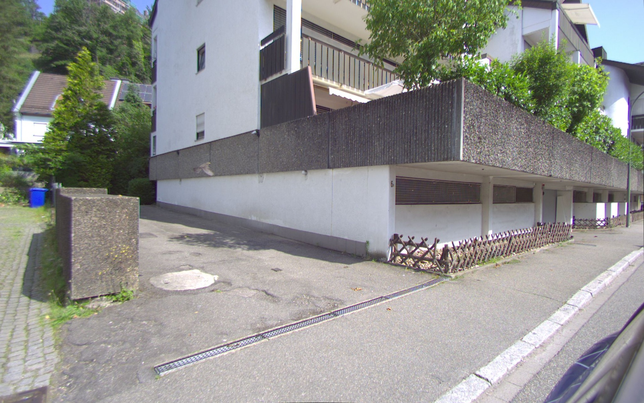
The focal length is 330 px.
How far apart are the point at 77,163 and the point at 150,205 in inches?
203

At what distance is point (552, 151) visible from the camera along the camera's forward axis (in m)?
8.75

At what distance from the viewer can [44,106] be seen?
3533 cm

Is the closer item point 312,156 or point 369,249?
point 369,249

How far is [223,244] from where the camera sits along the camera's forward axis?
7930mm

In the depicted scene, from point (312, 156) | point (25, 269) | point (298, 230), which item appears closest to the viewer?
point (25, 269)

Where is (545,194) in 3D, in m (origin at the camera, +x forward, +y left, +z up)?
(15.52, -10.63, 0.12)

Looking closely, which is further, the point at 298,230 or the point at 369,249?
the point at 298,230

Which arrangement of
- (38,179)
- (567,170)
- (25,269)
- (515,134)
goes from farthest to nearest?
(38,179)
(567,170)
(515,134)
(25,269)

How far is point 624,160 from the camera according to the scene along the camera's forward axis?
16.7 m

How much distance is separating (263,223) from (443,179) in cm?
534

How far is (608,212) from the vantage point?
18.4 meters

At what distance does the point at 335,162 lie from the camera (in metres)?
7.75

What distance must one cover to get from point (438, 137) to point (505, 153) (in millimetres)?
1902

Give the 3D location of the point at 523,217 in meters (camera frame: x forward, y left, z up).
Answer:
(12.41, -7.68, -0.71)

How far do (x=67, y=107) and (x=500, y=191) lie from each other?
23.6 meters

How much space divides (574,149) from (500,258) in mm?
5671

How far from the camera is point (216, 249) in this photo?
734 centimetres

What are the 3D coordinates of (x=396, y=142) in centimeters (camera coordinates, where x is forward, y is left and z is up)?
(644, -154, 103)

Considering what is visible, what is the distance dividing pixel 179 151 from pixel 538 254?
14.6m

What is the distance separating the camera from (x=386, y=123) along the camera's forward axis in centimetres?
664

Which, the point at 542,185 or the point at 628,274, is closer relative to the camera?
the point at 628,274

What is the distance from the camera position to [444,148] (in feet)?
18.8
